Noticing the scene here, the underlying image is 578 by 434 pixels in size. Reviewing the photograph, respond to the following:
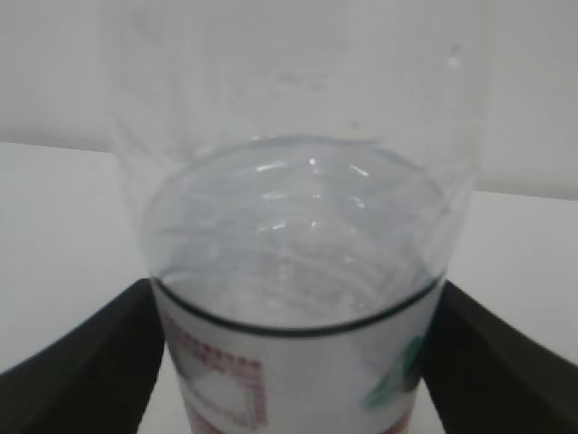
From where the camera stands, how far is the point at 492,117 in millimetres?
299

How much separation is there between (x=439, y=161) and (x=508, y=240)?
0.079 meters

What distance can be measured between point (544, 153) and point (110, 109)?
0.325 m

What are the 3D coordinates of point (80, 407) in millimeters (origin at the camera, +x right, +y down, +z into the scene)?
(-34, 33, 72)

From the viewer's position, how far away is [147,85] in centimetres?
33.7

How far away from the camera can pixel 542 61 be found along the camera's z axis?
0.890 ft

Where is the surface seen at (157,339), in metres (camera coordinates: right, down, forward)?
(-0.031, 0.033, 0.105)

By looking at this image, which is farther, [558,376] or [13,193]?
[13,193]

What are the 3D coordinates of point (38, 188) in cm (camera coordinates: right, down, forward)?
(-18.9, -0.9, 33.5)

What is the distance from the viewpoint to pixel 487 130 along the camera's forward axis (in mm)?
306

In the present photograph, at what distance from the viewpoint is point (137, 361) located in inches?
3.70

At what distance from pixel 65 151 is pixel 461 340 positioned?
377 mm

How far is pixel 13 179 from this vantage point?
346mm

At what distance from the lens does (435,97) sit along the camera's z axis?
30.0 centimetres

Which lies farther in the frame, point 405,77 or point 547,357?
point 405,77

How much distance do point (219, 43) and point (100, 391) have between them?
10.61 inches

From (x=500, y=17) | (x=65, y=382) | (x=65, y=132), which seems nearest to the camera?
(x=65, y=382)

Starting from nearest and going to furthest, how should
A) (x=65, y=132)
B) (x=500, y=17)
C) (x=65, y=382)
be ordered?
(x=65, y=382) < (x=500, y=17) < (x=65, y=132)

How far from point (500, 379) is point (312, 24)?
256mm

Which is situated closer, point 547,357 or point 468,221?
point 547,357

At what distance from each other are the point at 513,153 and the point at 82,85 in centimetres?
32.4

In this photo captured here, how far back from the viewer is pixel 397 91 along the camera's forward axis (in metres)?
0.303

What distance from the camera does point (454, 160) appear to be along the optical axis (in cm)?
32.5
